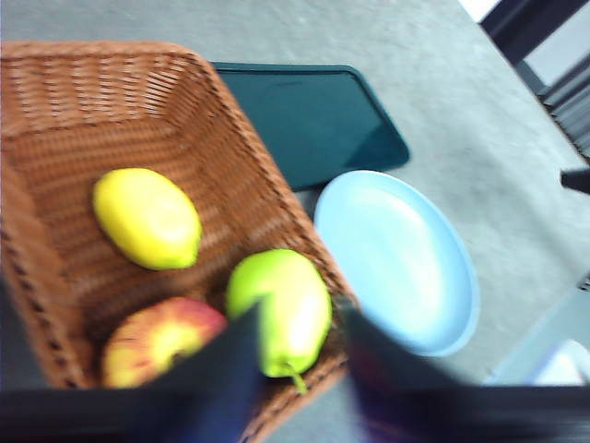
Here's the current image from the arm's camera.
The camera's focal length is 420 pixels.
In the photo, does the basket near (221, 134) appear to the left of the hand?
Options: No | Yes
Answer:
Yes
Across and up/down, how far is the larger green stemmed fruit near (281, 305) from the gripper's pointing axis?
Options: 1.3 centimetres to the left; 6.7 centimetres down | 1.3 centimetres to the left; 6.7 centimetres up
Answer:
1.3 centimetres to the left; 6.7 centimetres down
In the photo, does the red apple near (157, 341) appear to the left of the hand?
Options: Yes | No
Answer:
Yes
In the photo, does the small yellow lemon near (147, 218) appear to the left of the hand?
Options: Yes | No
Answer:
Yes
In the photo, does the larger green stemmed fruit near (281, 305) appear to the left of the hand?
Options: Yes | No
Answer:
Yes
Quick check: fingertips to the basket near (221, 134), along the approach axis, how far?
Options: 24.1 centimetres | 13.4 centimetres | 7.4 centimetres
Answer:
24.1 centimetres
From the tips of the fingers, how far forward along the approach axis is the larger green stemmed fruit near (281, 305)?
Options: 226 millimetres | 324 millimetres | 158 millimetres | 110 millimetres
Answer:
110 millimetres
